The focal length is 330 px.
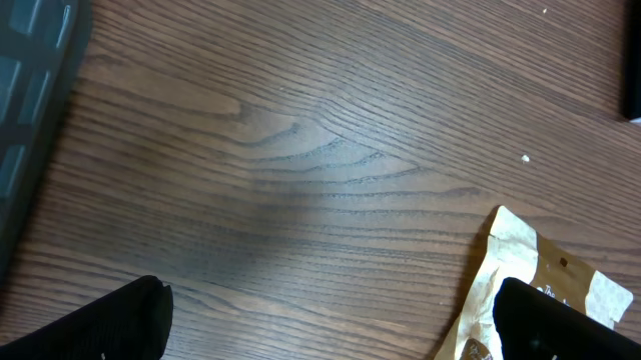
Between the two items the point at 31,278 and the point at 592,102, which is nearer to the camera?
the point at 31,278

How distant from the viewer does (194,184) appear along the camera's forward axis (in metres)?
0.210

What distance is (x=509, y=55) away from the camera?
0.790 feet

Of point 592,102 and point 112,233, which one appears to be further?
point 592,102

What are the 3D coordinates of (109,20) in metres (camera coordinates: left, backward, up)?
(0.126, -0.191, 0.096)

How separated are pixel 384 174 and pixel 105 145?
0.596 feet

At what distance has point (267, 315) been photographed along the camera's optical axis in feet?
0.753

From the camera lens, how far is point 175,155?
20.6cm

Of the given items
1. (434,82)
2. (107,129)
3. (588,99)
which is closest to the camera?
(107,129)

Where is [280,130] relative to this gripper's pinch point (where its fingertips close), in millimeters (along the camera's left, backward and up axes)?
(26, -122, 68)

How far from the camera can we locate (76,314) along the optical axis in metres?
0.069

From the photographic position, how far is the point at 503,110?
0.804ft

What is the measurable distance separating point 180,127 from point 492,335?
0.287m

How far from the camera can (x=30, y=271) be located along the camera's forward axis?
198 millimetres

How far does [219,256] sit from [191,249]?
19 mm

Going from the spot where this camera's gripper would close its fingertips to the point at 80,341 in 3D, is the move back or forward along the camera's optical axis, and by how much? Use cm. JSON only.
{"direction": "back", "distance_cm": 3.2}

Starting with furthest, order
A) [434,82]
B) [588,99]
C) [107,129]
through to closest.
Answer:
[588,99], [434,82], [107,129]

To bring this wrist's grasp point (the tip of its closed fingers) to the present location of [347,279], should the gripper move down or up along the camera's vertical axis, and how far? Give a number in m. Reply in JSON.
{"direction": "down", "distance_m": 0.038}

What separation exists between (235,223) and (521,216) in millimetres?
221

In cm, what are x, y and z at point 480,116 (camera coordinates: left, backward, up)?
(-11.9, -24.2, 4.9)

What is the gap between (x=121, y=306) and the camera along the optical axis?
7.5cm

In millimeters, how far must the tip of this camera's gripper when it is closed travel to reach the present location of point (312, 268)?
140

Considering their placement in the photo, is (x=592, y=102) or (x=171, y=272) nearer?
(x=171, y=272)

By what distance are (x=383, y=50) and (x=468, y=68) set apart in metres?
0.066

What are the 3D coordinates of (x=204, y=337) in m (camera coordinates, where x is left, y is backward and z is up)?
(0.081, -0.223, -0.108)

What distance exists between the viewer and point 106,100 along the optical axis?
0.196 meters
